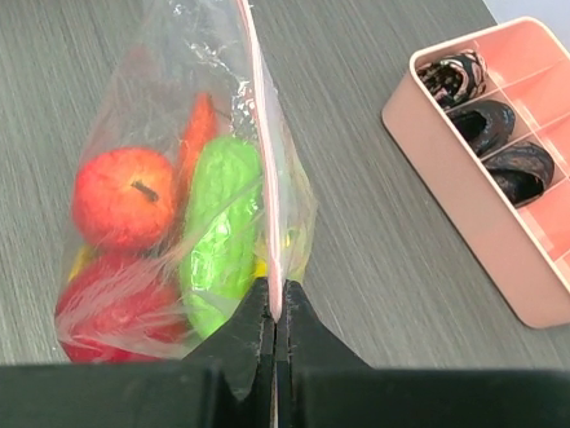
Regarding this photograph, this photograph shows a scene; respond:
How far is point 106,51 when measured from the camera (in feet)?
1.601

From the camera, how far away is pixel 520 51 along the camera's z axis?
24.20 inches

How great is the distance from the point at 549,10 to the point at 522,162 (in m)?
0.291

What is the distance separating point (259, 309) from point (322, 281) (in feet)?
1.129

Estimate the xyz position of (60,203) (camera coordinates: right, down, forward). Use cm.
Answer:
(-18.2, -0.8, 41.1)

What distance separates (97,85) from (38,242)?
160 mm

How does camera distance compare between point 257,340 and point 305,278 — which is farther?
point 305,278

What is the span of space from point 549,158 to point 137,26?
0.433 metres

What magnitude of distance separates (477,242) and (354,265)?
0.135 metres

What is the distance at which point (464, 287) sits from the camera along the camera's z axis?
0.502 metres

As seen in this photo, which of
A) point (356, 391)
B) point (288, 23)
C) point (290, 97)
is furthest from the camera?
point (288, 23)

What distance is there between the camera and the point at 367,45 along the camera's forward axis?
1.996 feet

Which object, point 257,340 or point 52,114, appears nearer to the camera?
point 257,340

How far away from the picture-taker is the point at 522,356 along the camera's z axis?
48.9 cm

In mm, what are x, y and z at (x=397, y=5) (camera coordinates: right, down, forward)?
(145, -268, 659)

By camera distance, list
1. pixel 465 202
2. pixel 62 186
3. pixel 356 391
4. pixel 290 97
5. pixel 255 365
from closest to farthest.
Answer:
pixel 356 391, pixel 255 365, pixel 62 186, pixel 465 202, pixel 290 97

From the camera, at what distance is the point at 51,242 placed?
395 millimetres

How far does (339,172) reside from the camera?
0.514 m

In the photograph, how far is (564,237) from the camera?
545 millimetres

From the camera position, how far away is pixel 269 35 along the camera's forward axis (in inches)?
22.23

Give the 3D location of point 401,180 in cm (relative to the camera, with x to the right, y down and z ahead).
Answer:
(12.3, -3.5, 53.5)

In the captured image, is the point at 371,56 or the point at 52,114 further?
the point at 371,56

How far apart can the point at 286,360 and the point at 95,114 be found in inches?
16.55
